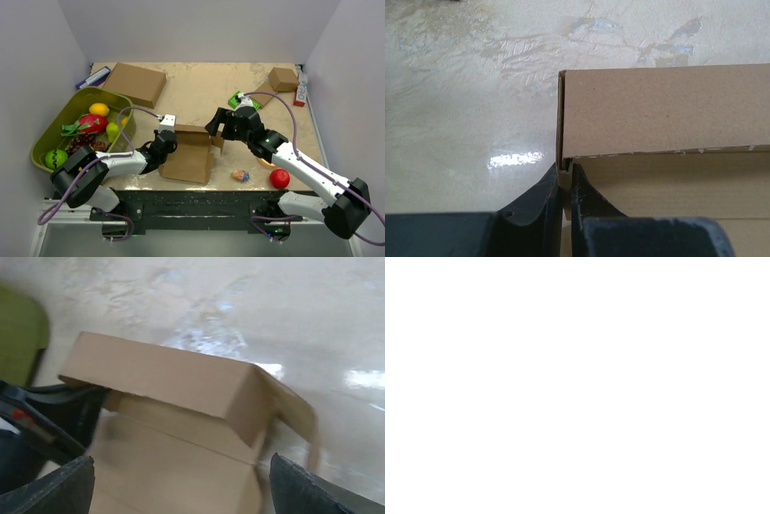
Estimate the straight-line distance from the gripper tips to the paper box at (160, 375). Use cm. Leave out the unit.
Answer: 11.9
